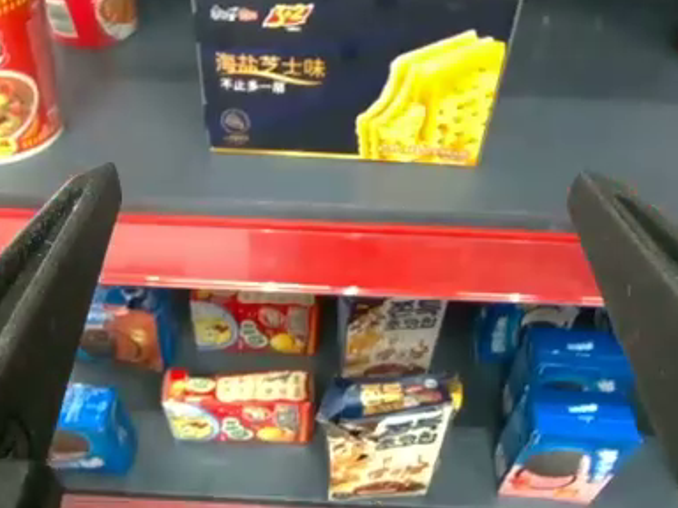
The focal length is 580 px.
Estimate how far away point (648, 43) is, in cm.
42.5
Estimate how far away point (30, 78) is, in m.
0.29
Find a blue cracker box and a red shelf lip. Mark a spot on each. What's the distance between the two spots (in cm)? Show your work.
Blue cracker box: pixel (352, 50), depth ≈ 27.1 cm
Red shelf lip: pixel (198, 253), depth ≈ 28.4 cm
Offset across the image ≈ 12.2 cm
Depth offset = 28.4 − 27.1 = 1.3 cm
Distance = √(offset across the image² + depth offset²) = √(12.2² + 1.3²) = 12.3 cm
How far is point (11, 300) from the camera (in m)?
0.09
